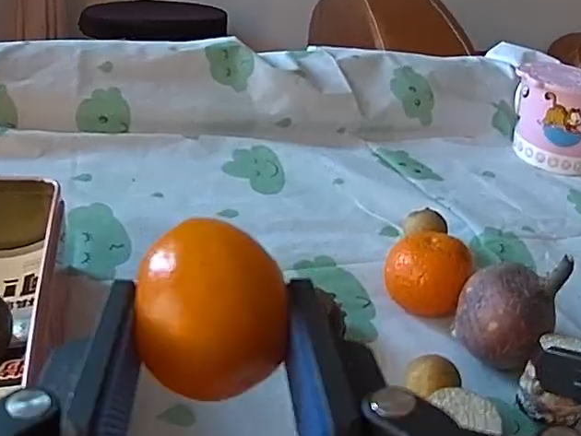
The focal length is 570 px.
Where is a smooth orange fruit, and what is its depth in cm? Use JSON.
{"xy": [209, 290], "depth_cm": 10.4}
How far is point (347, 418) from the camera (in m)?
0.07
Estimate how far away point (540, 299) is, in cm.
20.5
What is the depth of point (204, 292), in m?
0.10
